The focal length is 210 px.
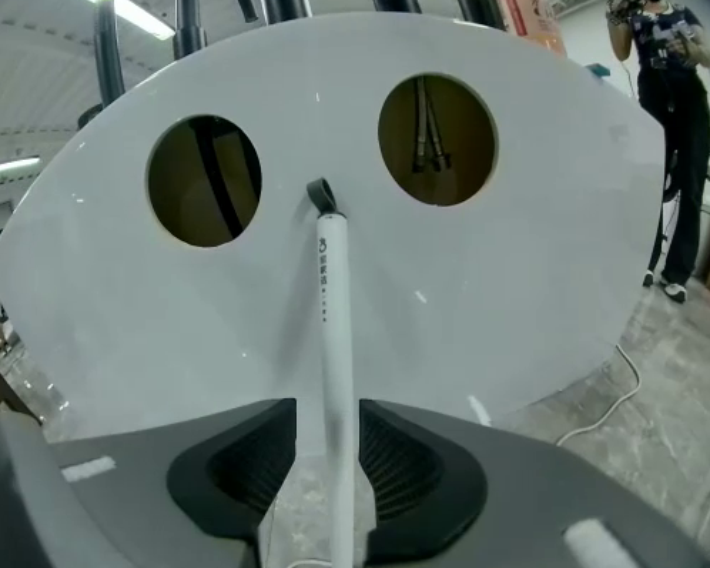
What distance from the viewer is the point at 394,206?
159 millimetres

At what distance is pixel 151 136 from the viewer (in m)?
0.105

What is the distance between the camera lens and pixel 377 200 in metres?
0.156

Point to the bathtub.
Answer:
(555, 250)

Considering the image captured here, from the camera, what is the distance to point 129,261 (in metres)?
0.139

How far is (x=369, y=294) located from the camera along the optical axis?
18.3 cm

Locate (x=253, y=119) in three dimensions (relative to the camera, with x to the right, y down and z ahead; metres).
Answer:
(-0.068, -0.117, 0.119)

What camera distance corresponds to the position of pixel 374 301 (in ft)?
0.610

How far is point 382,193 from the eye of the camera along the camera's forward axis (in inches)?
6.08

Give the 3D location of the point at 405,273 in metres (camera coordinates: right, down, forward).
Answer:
(0.043, -0.009, 0.182)

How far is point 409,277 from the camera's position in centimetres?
18.3
